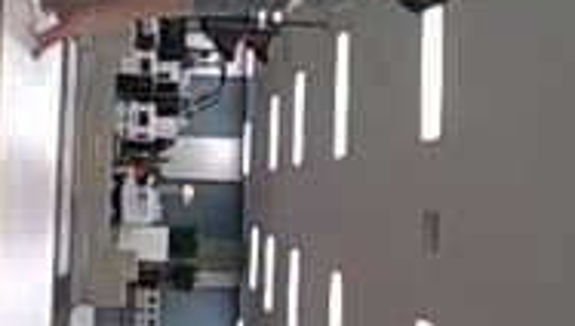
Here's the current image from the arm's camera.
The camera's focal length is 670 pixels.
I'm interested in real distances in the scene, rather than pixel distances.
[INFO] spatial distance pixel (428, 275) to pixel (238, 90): 29.6 feet
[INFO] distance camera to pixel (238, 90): 43.0 feet
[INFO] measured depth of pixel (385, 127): 18.4 feet
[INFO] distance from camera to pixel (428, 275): 14.9 feet
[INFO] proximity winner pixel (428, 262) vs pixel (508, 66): Pixel (508, 66)
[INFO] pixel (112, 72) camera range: 26.0 feet
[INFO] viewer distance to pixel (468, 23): 13.7 feet
